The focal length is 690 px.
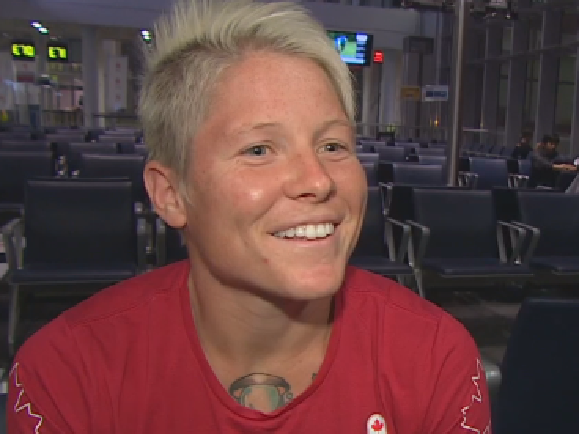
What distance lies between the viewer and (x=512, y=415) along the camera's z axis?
1935mm

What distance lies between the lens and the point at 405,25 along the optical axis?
64.4 ft

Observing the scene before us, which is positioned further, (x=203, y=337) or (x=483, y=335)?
(x=483, y=335)

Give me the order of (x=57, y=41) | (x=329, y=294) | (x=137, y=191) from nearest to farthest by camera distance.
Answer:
(x=329, y=294), (x=137, y=191), (x=57, y=41)

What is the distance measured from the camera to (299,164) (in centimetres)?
92

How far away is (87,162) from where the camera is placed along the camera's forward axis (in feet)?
19.3

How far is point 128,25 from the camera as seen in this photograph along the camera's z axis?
61.5 ft

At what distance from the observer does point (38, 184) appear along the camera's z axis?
4.27 m

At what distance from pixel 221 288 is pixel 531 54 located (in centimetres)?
1456

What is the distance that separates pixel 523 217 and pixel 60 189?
2907 mm

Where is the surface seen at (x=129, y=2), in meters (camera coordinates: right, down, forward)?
(-3.84, -5.32, 18.61)

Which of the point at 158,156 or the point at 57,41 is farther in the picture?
the point at 57,41

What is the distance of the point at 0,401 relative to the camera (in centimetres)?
124

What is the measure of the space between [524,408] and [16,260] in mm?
2900

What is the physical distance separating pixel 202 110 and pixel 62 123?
24.9 metres

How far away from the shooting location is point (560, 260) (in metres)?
4.35

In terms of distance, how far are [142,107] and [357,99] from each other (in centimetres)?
32

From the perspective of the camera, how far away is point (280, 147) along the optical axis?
3.06 ft

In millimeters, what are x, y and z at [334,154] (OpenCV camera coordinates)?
(65, -87, 983)

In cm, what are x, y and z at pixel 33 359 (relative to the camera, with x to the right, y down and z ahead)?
(-34, 19, 99)

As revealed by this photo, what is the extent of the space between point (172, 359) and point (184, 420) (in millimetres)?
87

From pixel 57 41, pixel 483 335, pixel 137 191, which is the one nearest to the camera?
pixel 483 335

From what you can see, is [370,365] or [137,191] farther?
[137,191]
